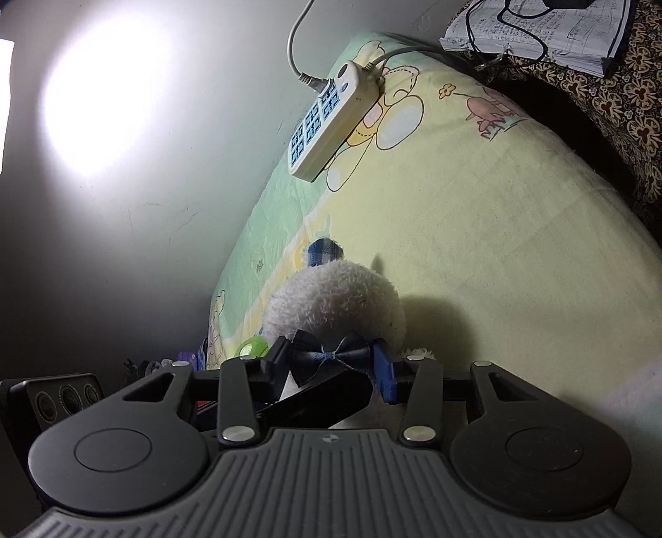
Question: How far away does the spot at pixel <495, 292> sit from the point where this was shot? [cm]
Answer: Its depth is about 14.9 centimetres.

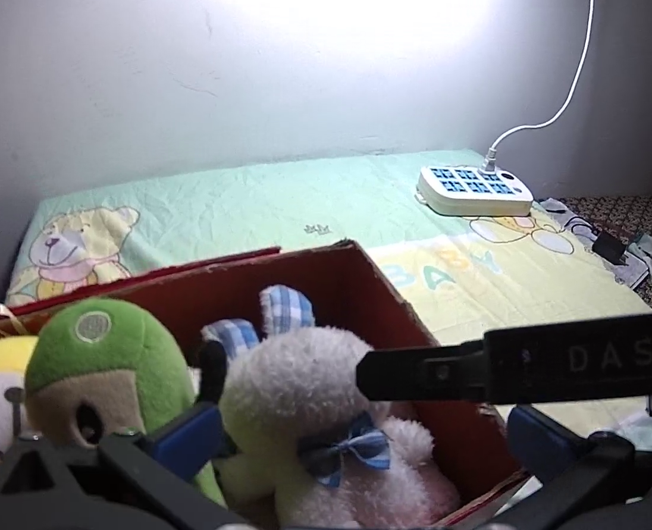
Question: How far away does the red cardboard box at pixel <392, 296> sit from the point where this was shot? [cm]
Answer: Its depth is about 25.9 centimetres.

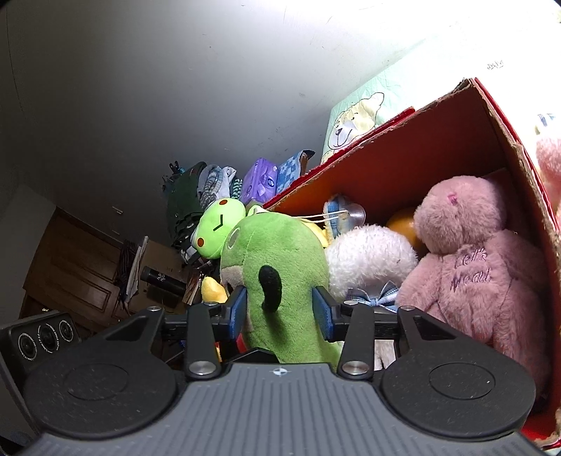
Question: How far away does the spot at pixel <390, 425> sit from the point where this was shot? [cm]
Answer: Its depth is about 3.6 centimetres.

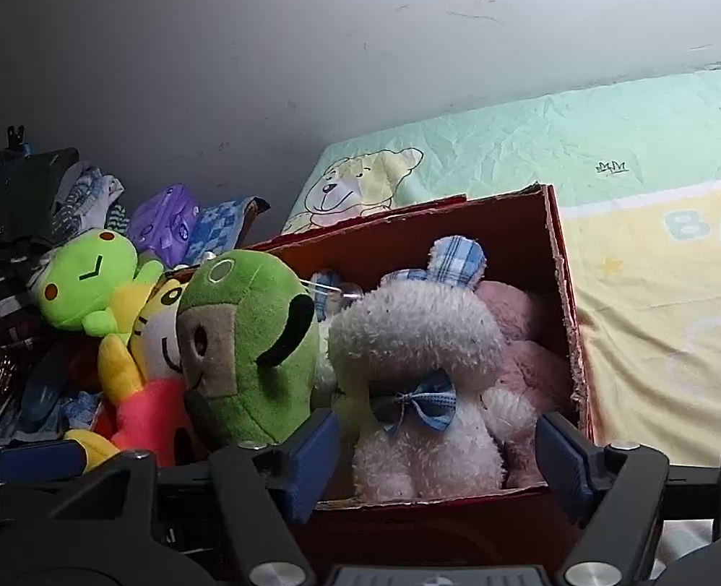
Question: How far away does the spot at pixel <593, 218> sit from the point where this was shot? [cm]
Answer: Its depth is about 44.8 centimetres.

